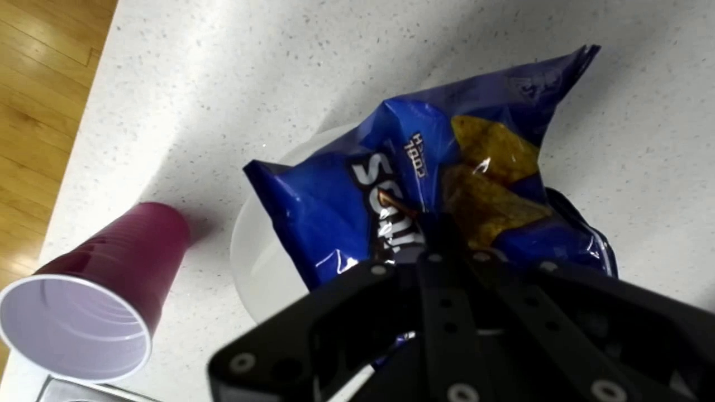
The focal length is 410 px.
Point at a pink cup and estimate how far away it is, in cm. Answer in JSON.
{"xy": [80, 310], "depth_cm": 29.6}
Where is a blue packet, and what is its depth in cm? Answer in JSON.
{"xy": [438, 157], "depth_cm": 15.1}
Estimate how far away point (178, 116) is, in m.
0.311
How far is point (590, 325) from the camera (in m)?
0.110
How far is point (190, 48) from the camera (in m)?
0.287
